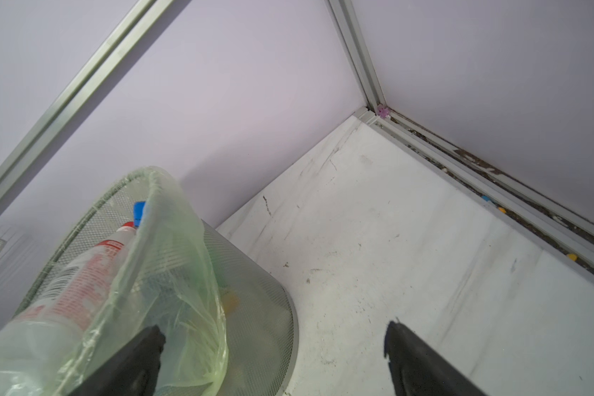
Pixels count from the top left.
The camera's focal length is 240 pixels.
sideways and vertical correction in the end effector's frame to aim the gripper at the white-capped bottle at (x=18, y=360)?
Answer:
16.2 cm to the left, 6.5 cm down
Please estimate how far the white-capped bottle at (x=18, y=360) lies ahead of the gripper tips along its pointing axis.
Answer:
3.0 cm
